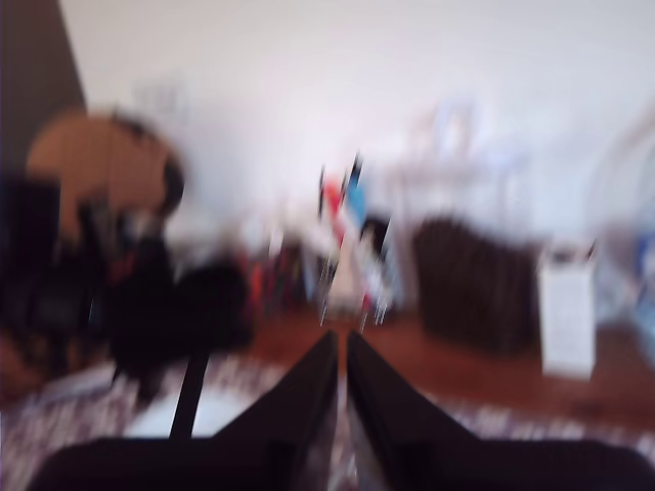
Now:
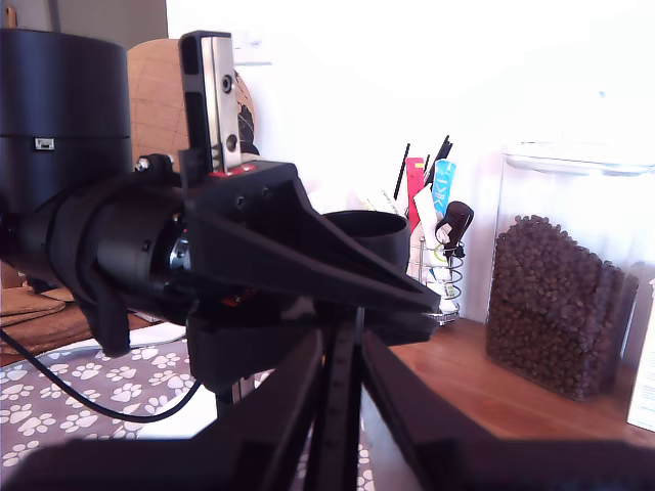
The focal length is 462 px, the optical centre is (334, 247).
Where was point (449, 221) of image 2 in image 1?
[371, 229]
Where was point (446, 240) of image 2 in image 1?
[371, 247]
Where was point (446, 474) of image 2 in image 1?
on the gripper
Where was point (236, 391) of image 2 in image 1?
moved
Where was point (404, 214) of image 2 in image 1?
[335, 226]
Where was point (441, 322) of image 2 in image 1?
[385, 316]
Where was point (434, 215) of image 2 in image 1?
[359, 223]
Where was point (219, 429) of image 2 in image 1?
on the gripper
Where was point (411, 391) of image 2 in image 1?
on the gripper
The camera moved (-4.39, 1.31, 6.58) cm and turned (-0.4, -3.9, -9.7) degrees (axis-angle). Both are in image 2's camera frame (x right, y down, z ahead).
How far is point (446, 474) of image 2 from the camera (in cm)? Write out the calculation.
Same point in image 1: it moves with the camera, so can't triangulate
Depth by eye: about 6.1 cm
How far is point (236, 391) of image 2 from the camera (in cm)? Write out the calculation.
Same point in image 1: it moved, so can't triangulate
Depth by eye: about 18.8 cm
